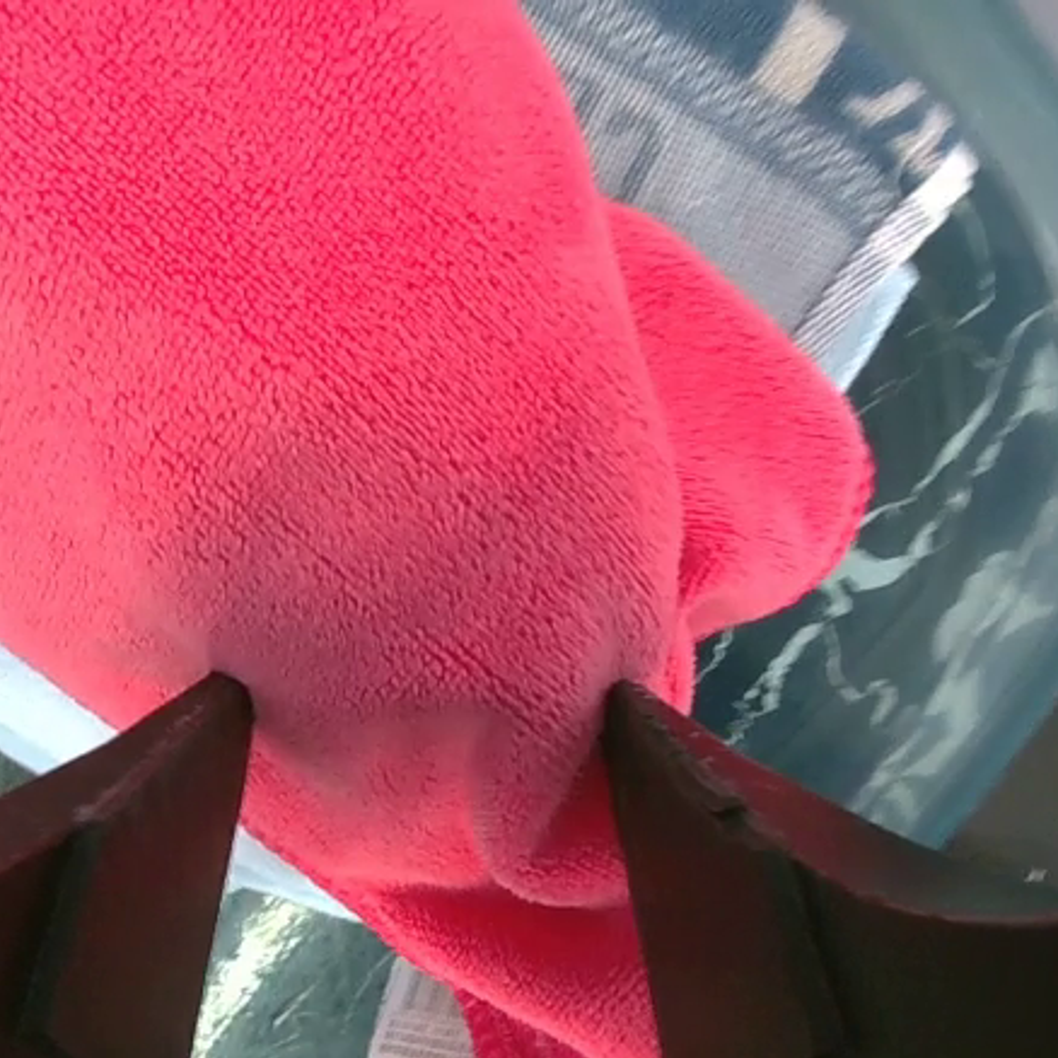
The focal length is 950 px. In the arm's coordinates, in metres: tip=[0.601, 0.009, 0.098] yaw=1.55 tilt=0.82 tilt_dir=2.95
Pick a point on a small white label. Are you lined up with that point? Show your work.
Small white label: at (421, 1037)
Spot straight below the gripper: (426, 710)
Offset right in the picture: about 0.014 m
Offset up in the picture: about -0.099 m
Picture right, in the arm's axes = (cos(yaw), sin(yaw)) = (cos(1.55), sin(1.55)) = (0.021, 1.000)
Picture up, in the arm's axes = (-sin(yaw), cos(yaw)) = (-1.000, 0.021)
Move = offset right * picture right + offset up * picture up = 0.014 * (0.021, 1.000) + (-0.099) * (-1.000, 0.021) = (0.099, 0.012) m
Goal = tip + move = (0.601, 0.009) + (0.099, 0.012) = (0.700, 0.021) m
Distance to move = sqrt(0.099^2 + 0.012^2) = 0.100 m
Lined up (within 0.02 m)? 0.100 >= 0.02, so no
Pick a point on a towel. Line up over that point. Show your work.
Towel: at (228, 336)
Spot straight below the gripper: (426, 710)
Offset right in the picture: about -0.030 m
Offset up in the picture: about 0.052 m
Picture right, in the arm's axes = (cos(yaw), sin(yaw)) = (cos(1.55), sin(1.55)) = (0.021, 1.000)
Picture up, in the arm's axes = (-sin(yaw), cos(yaw)) = (-1.000, 0.021)
Move = offset right * picture right + offset up * picture up = -0.030 * (0.021, 1.000) + 0.052 * (-1.000, 0.021) = (-0.053, -0.029) m
Goal = tip + move = (0.601, 0.009) + (-0.053, -0.029) = (0.548, -0.020) m
Distance to move = sqrt((-0.053)^2 + (-0.029)^2) = 0.060 m
Lined up before the move (within 0.02 m)? 0.060 >= 0.02, so no
